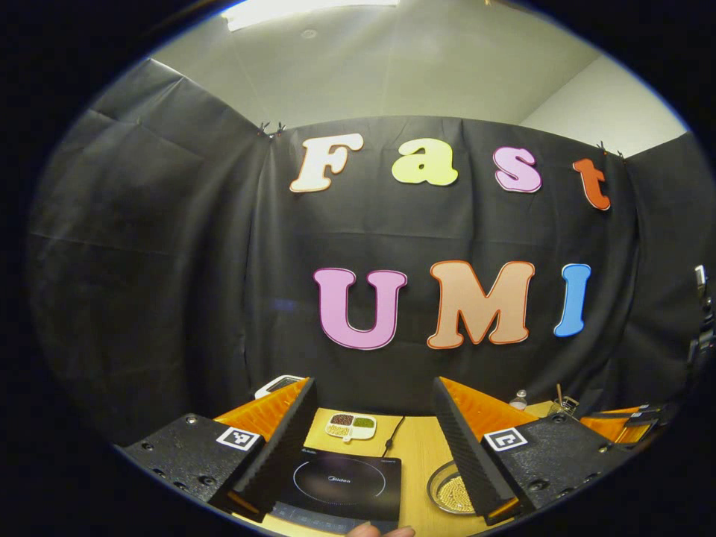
The camera depth at pixel (398, 329) is 27.9in.
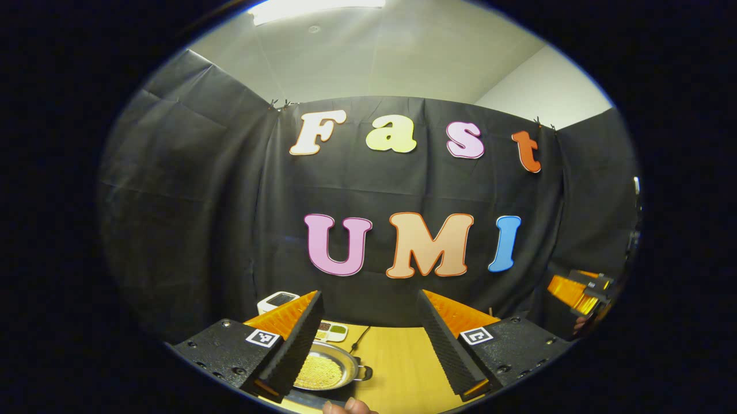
The camera depth at pixel (299, 108) is 38.0in.
